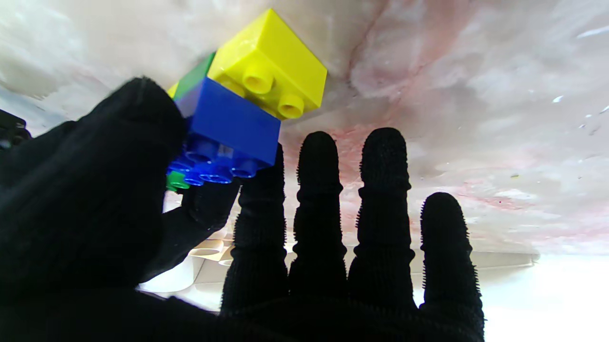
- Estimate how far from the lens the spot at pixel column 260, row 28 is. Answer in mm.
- 84 mm
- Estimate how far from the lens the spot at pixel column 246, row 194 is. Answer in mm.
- 121 mm
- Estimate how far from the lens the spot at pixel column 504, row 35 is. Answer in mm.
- 83 mm
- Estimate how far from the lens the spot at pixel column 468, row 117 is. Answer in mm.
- 121 mm
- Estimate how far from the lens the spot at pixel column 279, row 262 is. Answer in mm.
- 115 mm
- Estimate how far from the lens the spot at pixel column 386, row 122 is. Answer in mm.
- 134 mm
